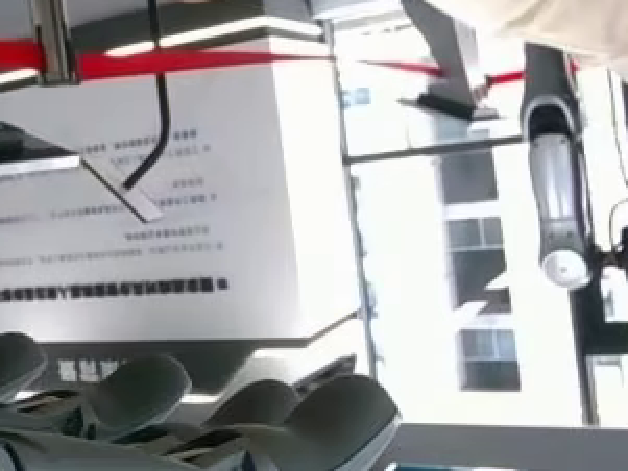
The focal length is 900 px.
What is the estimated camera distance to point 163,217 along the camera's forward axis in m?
5.85

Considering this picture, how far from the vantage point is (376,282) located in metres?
6.61

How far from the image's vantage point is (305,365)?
5.67 metres

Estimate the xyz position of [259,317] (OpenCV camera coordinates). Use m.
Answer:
(-0.361, 0.515, 5.724)

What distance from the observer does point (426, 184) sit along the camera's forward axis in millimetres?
6523

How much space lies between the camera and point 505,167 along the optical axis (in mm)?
6371

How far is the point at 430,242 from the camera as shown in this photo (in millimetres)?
6517

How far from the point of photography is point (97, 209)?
5.96 m

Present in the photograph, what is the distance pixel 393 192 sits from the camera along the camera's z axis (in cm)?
657.7

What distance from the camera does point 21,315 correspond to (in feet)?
20.14
